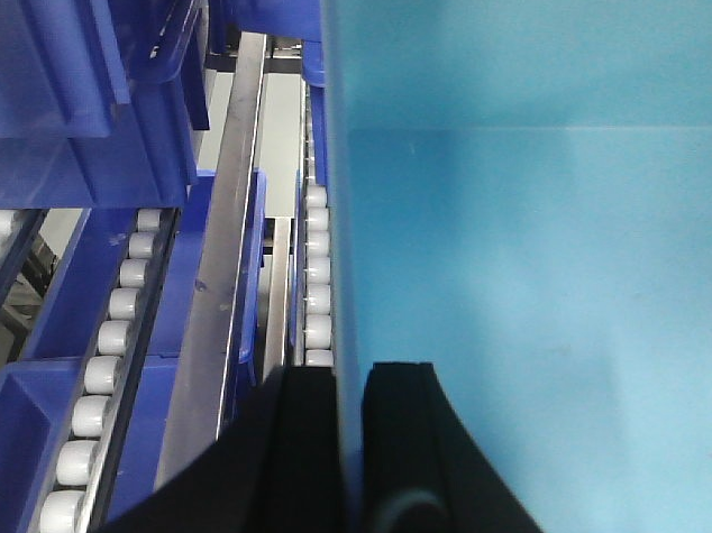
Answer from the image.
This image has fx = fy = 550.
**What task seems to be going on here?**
Handling bins on a roller rack

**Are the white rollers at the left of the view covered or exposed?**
Exposed

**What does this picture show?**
A dark gripper reaches toward a large pale blue plastic surface, beside metal rails, rows of white rollers and darker blue plastic bins.

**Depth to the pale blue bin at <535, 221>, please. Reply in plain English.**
From where the picture was taken, the pale blue bin at <535, 221> is about 0.218 m away.

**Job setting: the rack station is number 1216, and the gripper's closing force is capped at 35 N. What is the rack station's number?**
The rack station is number 1216.

